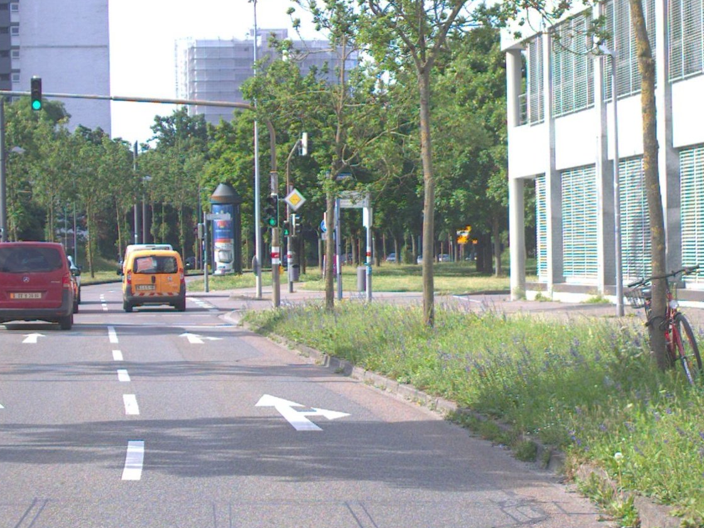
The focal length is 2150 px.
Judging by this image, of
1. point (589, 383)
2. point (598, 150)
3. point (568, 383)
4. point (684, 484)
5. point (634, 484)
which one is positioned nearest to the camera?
point (684, 484)

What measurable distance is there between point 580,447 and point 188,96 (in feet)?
130

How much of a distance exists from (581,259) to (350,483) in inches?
1531

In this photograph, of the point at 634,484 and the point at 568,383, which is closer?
the point at 634,484

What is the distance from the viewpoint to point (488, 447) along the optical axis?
17364 millimetres

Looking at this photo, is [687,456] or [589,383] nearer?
[687,456]

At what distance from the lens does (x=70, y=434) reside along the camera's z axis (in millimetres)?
18170

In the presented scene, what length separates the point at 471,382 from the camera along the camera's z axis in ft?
69.4

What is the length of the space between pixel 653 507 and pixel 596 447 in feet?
8.24

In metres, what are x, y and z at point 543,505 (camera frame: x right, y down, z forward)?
(1.21, 1.51, 13.56)

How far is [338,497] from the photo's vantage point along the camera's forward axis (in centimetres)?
1386

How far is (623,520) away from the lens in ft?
41.7

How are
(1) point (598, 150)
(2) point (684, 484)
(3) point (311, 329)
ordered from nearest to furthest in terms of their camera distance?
1. (2) point (684, 484)
2. (3) point (311, 329)
3. (1) point (598, 150)

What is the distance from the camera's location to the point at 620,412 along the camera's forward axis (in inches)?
662

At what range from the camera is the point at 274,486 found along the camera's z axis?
1449 cm

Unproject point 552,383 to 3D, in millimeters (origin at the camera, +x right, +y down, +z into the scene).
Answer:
(1770, 1042, 18945)

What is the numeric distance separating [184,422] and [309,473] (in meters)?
4.58

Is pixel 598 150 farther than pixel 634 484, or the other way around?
pixel 598 150

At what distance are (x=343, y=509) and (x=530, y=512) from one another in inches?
45.4

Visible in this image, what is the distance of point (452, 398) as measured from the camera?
2166 centimetres

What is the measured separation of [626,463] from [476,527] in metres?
1.92

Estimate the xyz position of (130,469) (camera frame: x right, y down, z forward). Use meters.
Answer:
(-1.58, 1.47, 15.42)

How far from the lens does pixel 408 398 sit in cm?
2288
